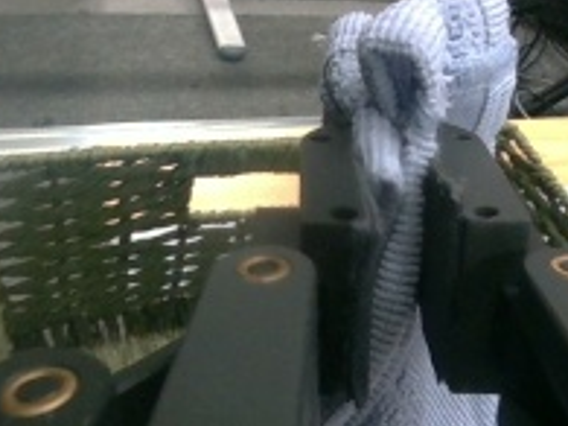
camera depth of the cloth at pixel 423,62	0.103 m
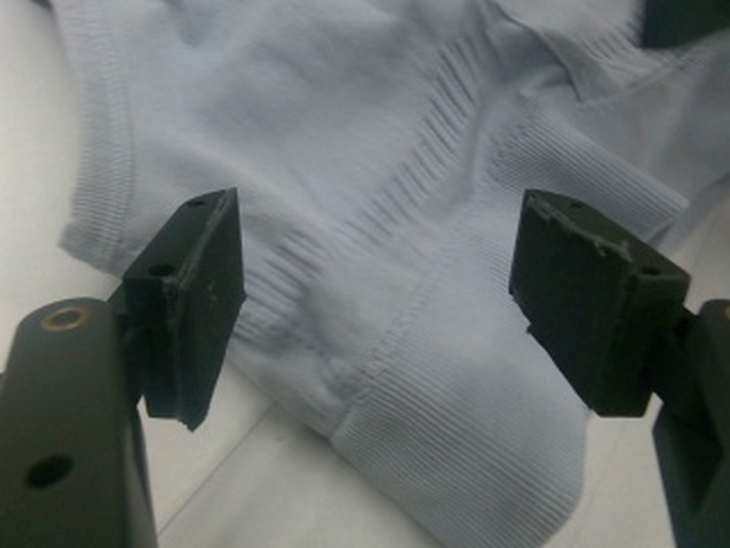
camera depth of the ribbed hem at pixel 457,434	0.136 m
